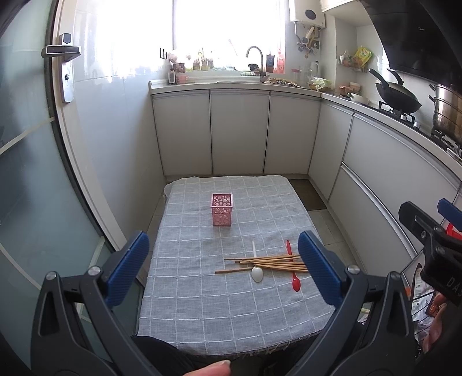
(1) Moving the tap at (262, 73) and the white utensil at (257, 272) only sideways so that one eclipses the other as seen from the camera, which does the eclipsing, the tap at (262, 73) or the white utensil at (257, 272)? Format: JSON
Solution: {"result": "the white utensil"}
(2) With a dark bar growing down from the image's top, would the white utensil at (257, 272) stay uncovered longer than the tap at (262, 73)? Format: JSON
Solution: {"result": "yes"}
